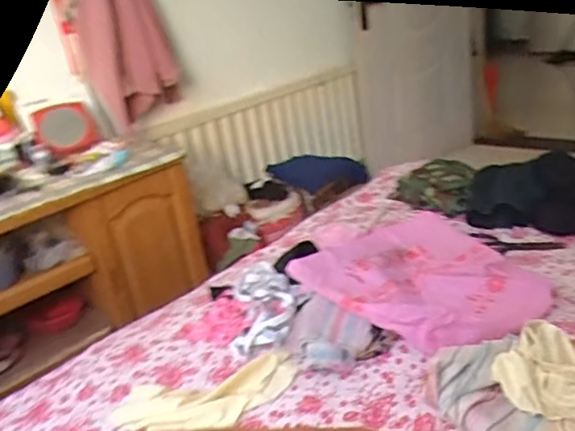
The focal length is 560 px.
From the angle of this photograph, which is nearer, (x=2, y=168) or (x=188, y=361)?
(x=188, y=361)

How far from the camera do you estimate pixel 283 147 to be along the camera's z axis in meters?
2.519

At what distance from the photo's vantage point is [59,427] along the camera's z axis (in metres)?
0.885

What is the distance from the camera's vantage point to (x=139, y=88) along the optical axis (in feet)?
6.289

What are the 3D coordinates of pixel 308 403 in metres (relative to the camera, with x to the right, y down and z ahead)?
(0.031, 0.282, 0.838)

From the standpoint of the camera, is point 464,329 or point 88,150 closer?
point 464,329

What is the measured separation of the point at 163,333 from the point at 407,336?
0.471m

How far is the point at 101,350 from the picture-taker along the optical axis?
107.4 centimetres

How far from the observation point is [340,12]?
2.563 metres

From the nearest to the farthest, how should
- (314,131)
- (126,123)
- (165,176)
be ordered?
(165,176), (126,123), (314,131)

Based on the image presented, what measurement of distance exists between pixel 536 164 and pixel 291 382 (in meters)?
0.903

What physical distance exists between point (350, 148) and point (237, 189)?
81.5 centimetres

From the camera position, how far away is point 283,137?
245.5cm

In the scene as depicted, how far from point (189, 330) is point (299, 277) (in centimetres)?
23.0

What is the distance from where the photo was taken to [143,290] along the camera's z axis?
1647 millimetres

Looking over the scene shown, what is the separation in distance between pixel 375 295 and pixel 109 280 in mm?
885

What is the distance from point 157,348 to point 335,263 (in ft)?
1.209

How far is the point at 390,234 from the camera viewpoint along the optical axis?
117.0 centimetres

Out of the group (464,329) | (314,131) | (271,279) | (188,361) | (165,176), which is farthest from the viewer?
(314,131)

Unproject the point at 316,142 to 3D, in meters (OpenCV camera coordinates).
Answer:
(0.138, -0.342, 2.629)

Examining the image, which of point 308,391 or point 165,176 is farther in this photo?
point 165,176

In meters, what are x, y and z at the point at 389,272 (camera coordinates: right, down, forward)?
(0.194, 0.108, 1.066)

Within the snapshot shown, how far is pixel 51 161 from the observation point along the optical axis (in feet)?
5.591
